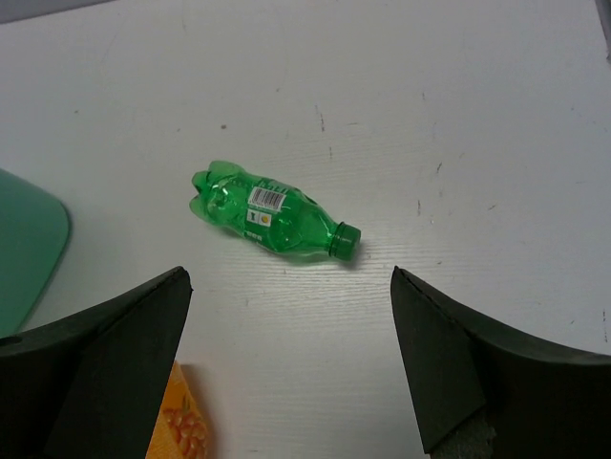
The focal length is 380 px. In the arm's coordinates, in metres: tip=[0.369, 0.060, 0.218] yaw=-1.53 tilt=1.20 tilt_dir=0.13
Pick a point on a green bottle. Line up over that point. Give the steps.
Green bottle: pixel (267, 218)
Spot straight below the gripper: (347, 320)
Error right in the picture ≈ -0.058 m
Error up in the picture ≈ 0.079 m
Picture right, in the arm's axes = (cos(yaw), sin(yaw)) = (cos(-1.53), sin(-1.53)) = (0.041, -0.999)
Picture up, in the arm's axes = (-sin(yaw), cos(yaw)) = (0.999, 0.041)
Move = error right × picture right + error up × picture up = -0.058 × (0.041, -0.999) + 0.079 × (0.999, 0.041) = (0.077, 0.061) m
Target = tip + move = (0.369, 0.060) + (0.077, 0.061) = (0.446, 0.121) m
Distance to move = √(0.077² + 0.061²) = 0.098 m
Lined up before moving (within 0.02 m)? 0.098 ≥ 0.02, so no
